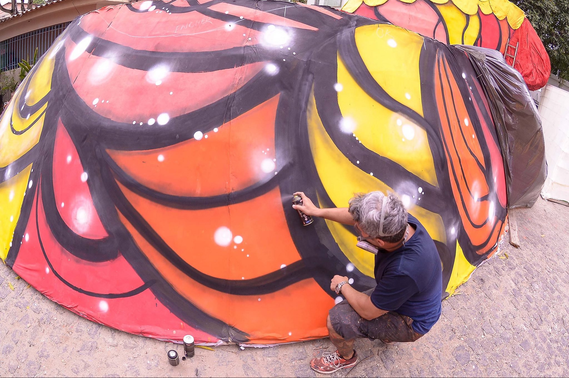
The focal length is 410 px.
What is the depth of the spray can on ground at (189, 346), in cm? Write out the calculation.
Edges: (188, 334), (190, 357)
Real size ≈ 15.6 cm
Apparent size = √((190 - 188)² + (357 - 334)²) = 23 px
Depth = focal length · real size / apparent size = 410 · 15.6 / 23 = 278.1 cm
